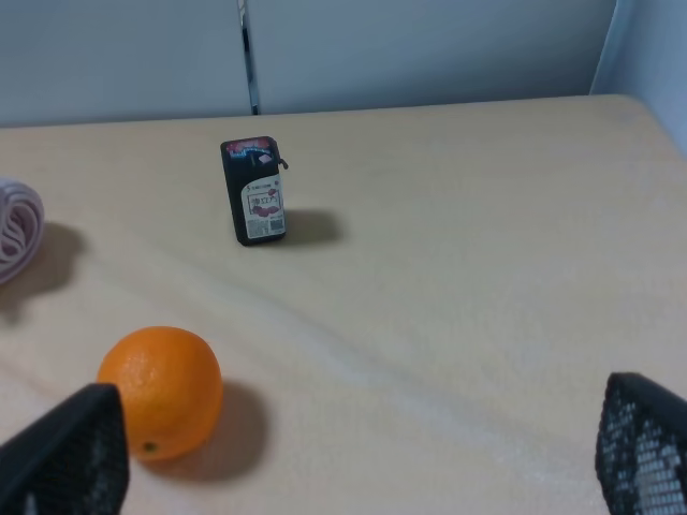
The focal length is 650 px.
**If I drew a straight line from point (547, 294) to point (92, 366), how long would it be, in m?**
Estimated: 0.336 m.

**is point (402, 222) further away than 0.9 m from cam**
No.

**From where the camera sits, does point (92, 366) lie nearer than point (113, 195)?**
Yes.

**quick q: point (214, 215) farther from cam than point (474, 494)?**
Yes.

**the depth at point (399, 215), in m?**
The camera is 0.568 m from point (399, 215).

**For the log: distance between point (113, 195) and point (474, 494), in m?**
Estimated: 0.393 m.

